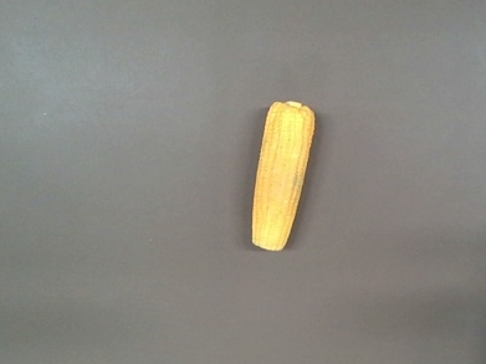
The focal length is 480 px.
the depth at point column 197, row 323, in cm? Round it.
56 cm

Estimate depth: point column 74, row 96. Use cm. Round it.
55 cm

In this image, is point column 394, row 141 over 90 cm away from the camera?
No

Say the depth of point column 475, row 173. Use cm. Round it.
51 cm

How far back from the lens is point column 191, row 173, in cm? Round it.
54 cm

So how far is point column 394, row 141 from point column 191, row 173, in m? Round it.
0.23 m

